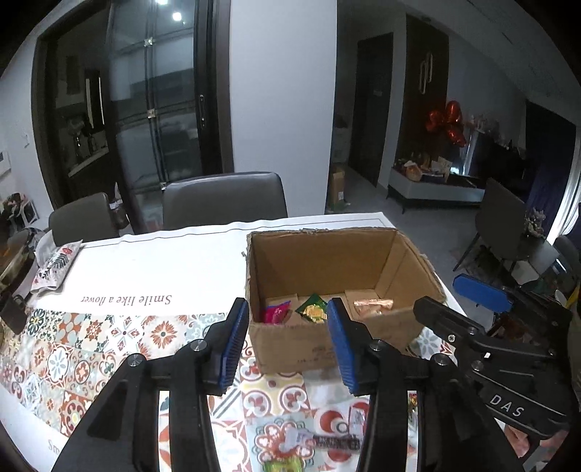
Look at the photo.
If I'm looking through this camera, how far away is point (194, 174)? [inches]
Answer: Approximately 51.9 in.
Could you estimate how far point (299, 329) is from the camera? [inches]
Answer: About 7.8 in.
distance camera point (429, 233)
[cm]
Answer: I'd say 186.7 cm.
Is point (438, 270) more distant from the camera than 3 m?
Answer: No
